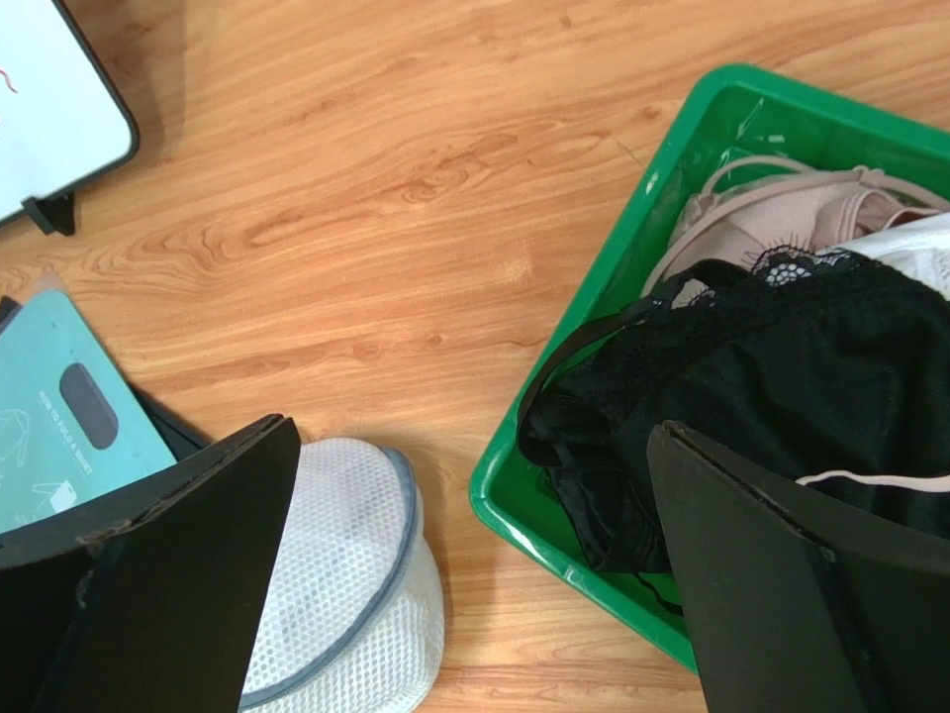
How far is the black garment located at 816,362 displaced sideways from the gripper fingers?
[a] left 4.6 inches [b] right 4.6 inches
b
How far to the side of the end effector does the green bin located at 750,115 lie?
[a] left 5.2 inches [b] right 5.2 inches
b
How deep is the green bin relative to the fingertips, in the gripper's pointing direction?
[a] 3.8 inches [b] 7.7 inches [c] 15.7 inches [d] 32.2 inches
b
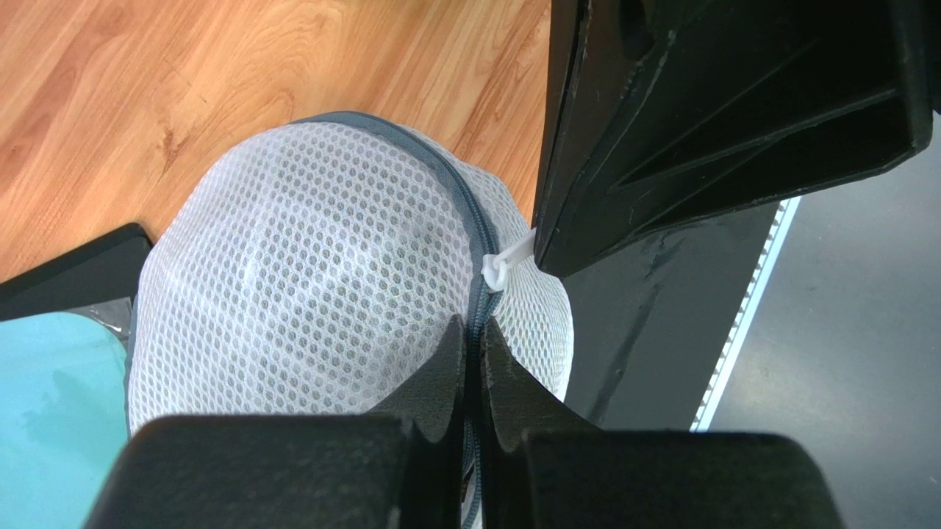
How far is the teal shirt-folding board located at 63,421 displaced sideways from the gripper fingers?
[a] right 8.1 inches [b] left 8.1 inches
b
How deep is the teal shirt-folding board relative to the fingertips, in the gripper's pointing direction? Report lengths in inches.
0.4 inches.
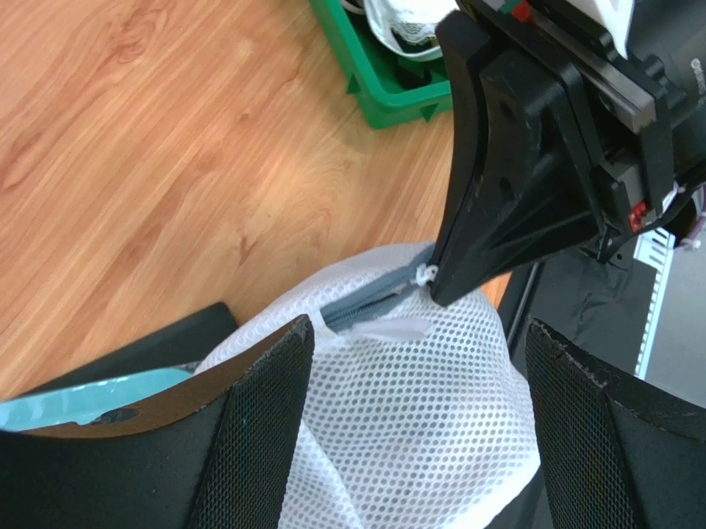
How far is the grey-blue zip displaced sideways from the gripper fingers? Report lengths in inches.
Left 0.7 inches.
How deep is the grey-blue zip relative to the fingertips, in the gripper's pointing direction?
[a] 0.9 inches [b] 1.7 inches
b
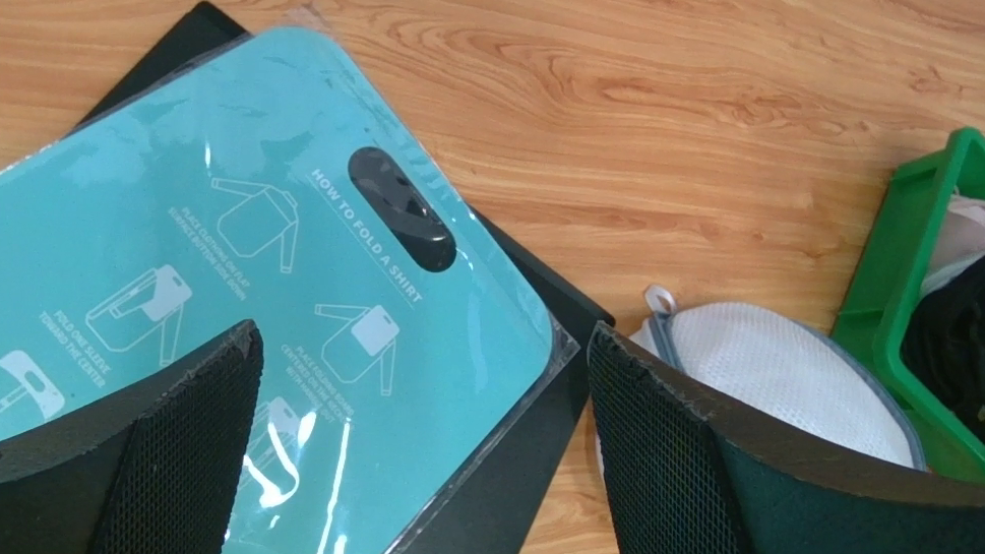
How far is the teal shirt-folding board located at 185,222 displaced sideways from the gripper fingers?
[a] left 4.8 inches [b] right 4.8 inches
a
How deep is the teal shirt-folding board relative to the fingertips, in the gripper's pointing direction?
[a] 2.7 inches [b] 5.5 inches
b
